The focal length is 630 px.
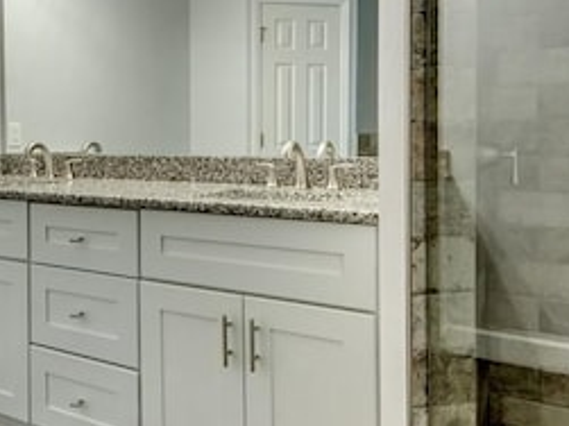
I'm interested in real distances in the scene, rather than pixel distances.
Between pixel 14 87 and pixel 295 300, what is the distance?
5.57 feet

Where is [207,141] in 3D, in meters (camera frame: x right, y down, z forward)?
(-0.29, -0.26, 2.25)

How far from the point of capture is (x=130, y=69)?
93.1 inches

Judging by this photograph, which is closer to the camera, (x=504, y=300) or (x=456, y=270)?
(x=456, y=270)

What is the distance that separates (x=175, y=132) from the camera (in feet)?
7.54

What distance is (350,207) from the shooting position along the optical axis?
1597mm

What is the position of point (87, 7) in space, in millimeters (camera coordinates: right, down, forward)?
(-805, -836, 2416)

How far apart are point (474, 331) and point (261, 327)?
0.48m

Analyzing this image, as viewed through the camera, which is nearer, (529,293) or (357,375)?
(357,375)

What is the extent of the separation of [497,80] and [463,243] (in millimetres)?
440

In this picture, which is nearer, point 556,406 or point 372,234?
point 372,234

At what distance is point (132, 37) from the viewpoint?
7.73 ft

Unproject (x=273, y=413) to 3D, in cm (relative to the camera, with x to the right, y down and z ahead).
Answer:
(-4, 49, 164)

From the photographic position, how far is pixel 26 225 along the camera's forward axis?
1910 mm

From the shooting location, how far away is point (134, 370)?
5.87 ft

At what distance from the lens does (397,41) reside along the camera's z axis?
4.08 feet

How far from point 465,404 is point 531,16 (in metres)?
0.99

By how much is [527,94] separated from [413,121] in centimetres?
65

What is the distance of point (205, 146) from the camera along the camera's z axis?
226cm

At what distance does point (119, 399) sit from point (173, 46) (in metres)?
1.24

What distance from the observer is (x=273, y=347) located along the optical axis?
5.33 ft
